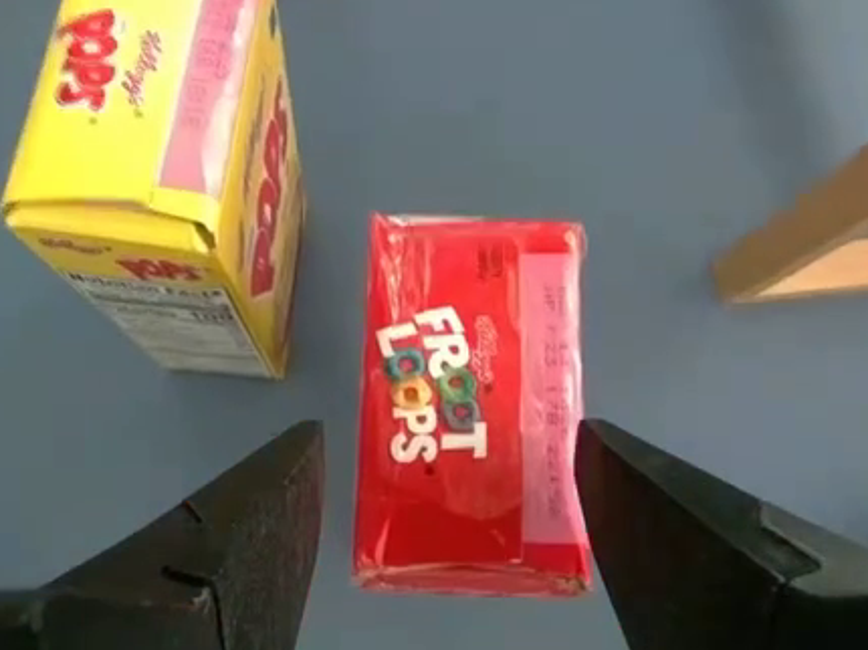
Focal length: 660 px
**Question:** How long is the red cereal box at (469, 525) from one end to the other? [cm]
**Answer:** 6.5 cm

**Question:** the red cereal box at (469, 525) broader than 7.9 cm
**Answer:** No

